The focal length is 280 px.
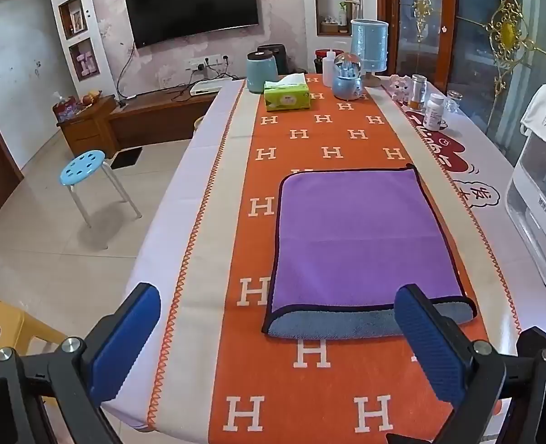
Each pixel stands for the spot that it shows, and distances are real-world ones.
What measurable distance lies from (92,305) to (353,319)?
1434 mm

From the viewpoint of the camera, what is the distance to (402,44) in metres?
1.301

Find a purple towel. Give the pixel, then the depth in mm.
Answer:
(360, 237), 441 mm

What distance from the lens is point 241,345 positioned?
340 millimetres

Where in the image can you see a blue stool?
(83, 167)

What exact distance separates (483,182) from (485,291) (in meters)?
0.306

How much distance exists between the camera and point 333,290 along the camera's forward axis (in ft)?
1.249

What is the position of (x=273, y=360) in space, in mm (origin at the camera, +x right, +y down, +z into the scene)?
(0, 175, 322)

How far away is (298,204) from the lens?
50.4cm

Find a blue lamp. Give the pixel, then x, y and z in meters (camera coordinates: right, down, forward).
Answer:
(369,46), at (0.339, -0.606, 0.793)

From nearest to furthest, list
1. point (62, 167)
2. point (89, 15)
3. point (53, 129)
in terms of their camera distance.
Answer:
point (89, 15), point (62, 167), point (53, 129)

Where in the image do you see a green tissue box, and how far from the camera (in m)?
(287, 96), 0.762 m

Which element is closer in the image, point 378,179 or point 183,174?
point 378,179

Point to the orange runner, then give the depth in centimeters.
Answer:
(312,380), 29.9 centimeters

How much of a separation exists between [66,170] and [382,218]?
1640 mm

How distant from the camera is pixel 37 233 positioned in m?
1.640

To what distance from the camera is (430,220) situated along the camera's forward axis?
44.7 cm

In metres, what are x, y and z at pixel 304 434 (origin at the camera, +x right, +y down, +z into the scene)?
(0.036, 0.245, 0.252)

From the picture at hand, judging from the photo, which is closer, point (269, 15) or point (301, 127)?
point (301, 127)

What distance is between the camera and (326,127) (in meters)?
0.708

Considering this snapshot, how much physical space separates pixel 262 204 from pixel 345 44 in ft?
6.732

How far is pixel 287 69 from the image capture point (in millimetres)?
2014
